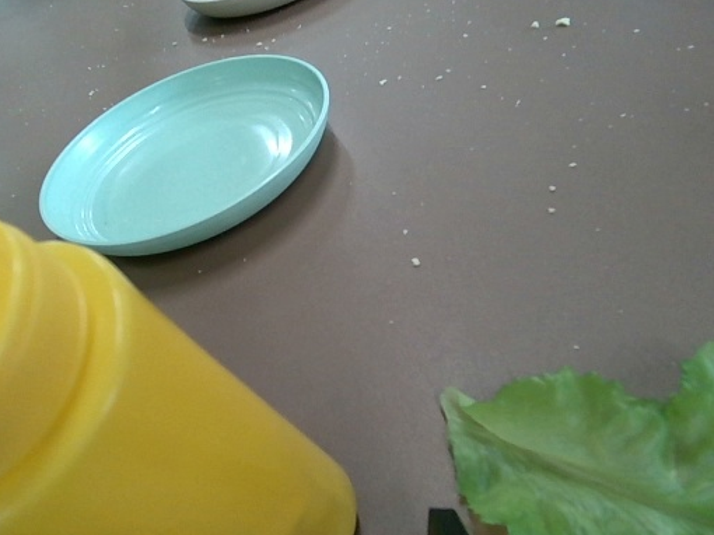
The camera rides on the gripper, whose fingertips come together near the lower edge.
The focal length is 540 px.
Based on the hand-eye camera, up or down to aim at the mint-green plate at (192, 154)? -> up
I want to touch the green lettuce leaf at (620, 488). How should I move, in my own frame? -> 104 mm to the right / 9 mm up / 0 mm back
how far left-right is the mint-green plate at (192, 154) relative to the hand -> 72 mm to the left
